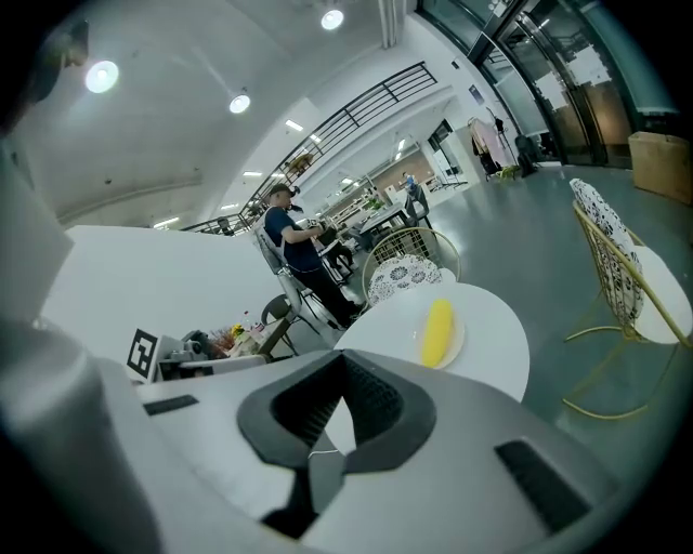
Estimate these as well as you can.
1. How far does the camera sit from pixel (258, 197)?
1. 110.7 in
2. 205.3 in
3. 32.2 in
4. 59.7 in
2
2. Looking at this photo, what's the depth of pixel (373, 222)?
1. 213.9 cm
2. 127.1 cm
1
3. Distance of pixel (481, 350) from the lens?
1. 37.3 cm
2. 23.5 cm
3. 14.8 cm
2
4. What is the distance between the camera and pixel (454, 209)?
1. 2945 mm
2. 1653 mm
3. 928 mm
1
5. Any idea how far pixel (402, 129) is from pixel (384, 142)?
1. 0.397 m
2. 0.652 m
2
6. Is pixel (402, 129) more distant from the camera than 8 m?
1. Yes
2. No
2
